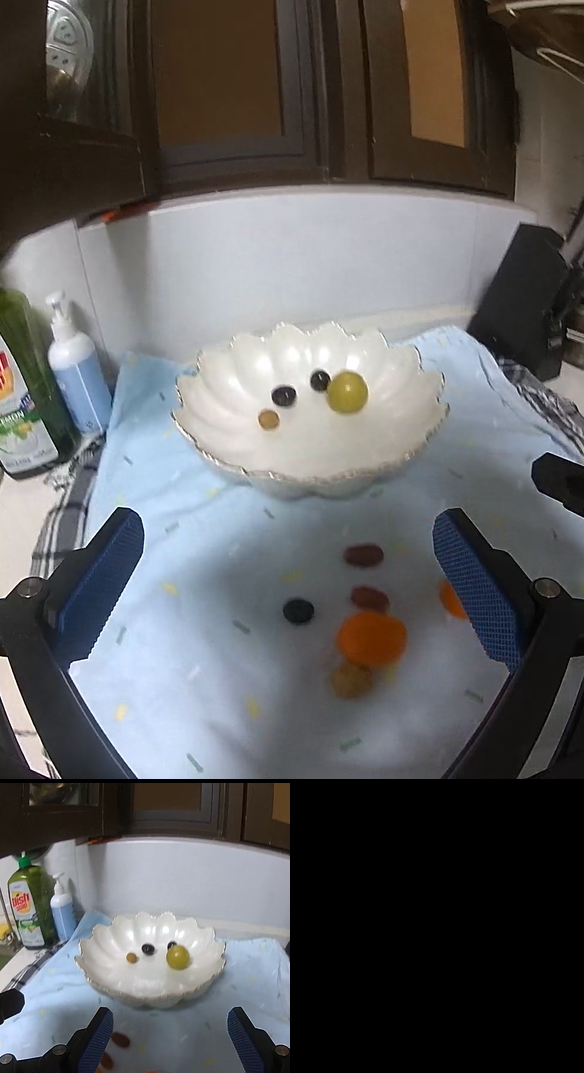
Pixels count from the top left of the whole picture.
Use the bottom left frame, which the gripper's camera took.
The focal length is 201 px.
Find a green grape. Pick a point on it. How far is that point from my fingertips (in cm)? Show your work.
Where the fingertips would meet: at (171, 1010), depth ≈ 12.9 cm
Green grape: at (177, 958), depth ≈ 39.4 cm
Forward = object depth - fingertip depth = 39.4 - 12.9 = 26.5 cm
Right of the fingertips ≈ 1.3 cm
Down from the fingertips ≈ -2.9 cm
Distance = √(forward² + right² + down²) = √(26.5² + 1.3² + (-2.9)²) = 26.7 cm
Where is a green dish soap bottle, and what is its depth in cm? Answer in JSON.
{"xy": [32, 906], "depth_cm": 39.8}
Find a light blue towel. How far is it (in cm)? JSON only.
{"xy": [53, 991], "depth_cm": 34.6}
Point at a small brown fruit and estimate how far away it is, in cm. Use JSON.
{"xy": [131, 957], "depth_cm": 41.7}
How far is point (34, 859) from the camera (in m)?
0.429
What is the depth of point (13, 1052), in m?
0.222
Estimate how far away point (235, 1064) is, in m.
0.245
